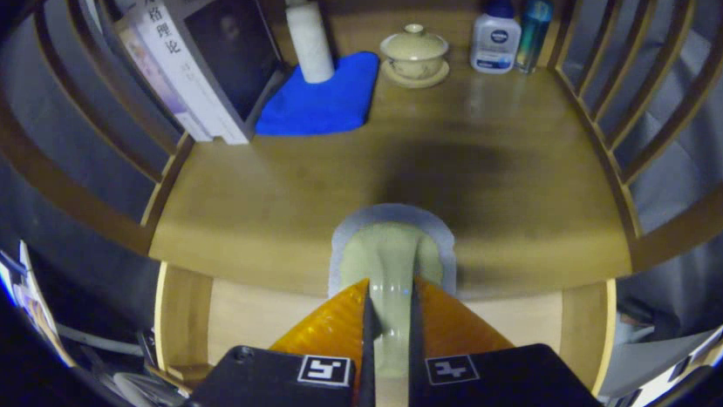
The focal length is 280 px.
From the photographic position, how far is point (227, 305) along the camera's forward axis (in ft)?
1.153

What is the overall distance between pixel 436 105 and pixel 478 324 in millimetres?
289

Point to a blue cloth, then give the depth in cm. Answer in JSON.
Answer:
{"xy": [322, 101], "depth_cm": 31.4}

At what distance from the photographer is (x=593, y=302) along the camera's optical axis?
199 mm

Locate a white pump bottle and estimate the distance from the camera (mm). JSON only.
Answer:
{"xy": [310, 32], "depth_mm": 276}

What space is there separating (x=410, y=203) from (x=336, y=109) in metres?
0.151

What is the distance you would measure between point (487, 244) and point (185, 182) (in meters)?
0.353

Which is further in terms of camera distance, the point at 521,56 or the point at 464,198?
the point at 521,56

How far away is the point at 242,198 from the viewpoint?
0.933 ft

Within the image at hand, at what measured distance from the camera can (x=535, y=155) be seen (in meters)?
0.251

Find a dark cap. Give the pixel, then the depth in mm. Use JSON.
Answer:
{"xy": [499, 5], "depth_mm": 216}

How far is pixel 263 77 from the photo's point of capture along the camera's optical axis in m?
0.329

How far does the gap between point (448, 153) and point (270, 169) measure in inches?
7.52

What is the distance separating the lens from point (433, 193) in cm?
25.2

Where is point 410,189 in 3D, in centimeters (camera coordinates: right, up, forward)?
(4.5, 1.5, 25.8)

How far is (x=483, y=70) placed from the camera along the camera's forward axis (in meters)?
0.316

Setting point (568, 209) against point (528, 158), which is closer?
point (568, 209)

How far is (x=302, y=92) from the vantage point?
330 millimetres

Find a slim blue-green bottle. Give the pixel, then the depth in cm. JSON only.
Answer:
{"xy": [533, 32], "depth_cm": 24.5}

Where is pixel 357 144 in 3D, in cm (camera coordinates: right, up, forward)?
(-0.5, 7.2, 29.4)

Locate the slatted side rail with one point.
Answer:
[92, 89]

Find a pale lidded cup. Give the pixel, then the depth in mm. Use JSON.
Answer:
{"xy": [415, 50], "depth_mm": 269}
